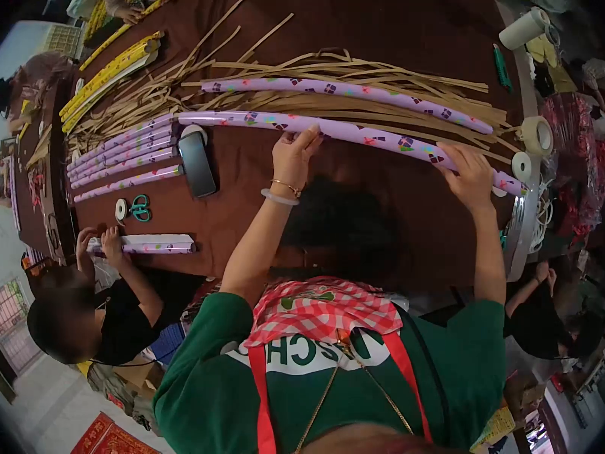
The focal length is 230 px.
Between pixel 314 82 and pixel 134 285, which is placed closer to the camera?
pixel 314 82

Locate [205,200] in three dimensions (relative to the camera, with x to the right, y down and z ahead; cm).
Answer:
(-25.6, -7.1, 57.5)

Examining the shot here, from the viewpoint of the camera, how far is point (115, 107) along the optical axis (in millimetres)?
522

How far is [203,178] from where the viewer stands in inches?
21.55

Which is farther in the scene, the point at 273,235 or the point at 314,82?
the point at 314,82

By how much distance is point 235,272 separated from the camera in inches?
14.34

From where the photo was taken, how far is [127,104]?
1.687 feet

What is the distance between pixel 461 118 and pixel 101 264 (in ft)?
10.860

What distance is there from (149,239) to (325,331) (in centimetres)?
64.8

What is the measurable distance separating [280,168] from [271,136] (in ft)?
0.628

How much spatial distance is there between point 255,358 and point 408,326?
0.184m

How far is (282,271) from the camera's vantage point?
592 millimetres

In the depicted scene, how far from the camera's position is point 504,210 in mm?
577

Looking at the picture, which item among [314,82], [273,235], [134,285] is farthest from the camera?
[134,285]

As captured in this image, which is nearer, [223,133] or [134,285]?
[223,133]

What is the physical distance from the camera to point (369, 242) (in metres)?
0.575

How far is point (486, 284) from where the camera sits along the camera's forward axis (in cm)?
30.9

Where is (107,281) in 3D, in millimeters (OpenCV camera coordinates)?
(-2166, 591, 1836)

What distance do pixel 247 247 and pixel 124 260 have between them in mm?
640

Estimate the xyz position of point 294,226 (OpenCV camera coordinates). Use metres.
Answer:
(-0.020, -0.002, 0.556)

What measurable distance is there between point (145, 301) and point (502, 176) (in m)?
1.056

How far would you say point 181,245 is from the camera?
59.9 cm

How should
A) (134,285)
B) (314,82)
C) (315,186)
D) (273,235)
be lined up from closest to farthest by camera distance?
(273,235) → (314,82) → (315,186) → (134,285)
